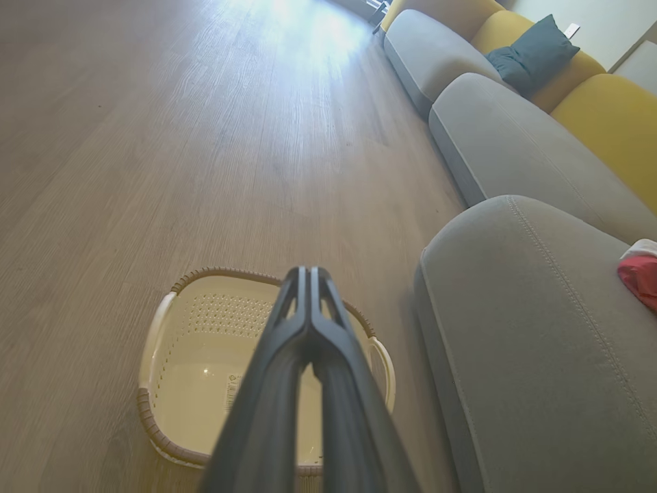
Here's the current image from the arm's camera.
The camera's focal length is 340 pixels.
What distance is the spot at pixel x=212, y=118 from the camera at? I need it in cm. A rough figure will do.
94 cm.
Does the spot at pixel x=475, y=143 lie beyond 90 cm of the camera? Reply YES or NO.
YES.
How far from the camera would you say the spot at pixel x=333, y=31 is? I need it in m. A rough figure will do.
2.23 m.
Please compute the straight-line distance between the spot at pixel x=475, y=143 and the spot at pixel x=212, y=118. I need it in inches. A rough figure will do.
39 in.
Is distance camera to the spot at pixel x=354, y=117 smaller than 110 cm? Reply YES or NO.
NO.
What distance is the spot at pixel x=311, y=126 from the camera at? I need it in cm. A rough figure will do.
117 cm.
